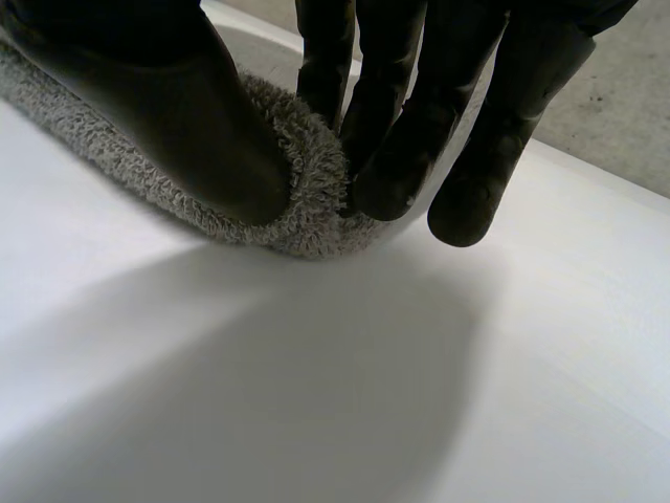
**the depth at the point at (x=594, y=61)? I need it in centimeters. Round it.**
about 53 cm

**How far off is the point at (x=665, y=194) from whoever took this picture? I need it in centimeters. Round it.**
about 53 cm

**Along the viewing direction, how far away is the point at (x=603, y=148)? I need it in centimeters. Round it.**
about 55 cm

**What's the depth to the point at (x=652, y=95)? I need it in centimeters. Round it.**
about 51 cm

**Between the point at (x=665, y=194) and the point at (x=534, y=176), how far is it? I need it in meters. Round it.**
about 0.21 m

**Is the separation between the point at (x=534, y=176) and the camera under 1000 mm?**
yep

